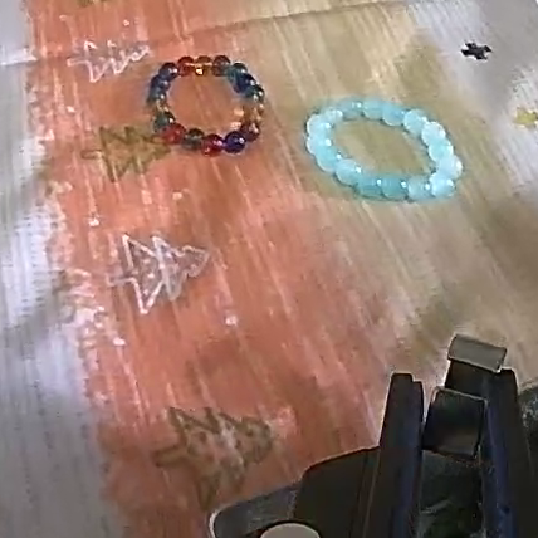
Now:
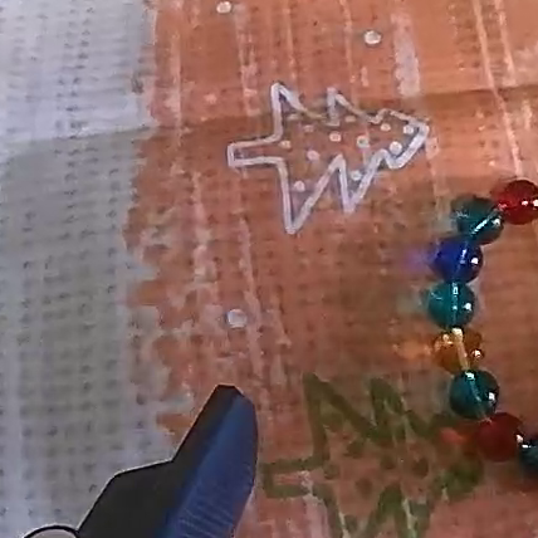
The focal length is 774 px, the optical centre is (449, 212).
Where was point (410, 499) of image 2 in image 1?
[140, 159]
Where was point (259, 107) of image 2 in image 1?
[79, 49]
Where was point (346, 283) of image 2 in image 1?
[115, 95]
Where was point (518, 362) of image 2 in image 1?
[187, 116]
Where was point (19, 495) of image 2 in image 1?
out of view
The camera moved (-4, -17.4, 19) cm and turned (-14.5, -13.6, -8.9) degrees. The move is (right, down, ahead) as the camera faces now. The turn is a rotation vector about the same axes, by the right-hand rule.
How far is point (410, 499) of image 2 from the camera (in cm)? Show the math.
Same point in image 1: (140, 159)
Lens distortion: too large to triangulate
Estimated depth ≈ 13.5 cm
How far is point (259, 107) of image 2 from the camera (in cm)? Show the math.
Same point in image 1: (79, 49)
Lens distortion: too large to triangulate
Estimated depth ≈ 16.6 cm
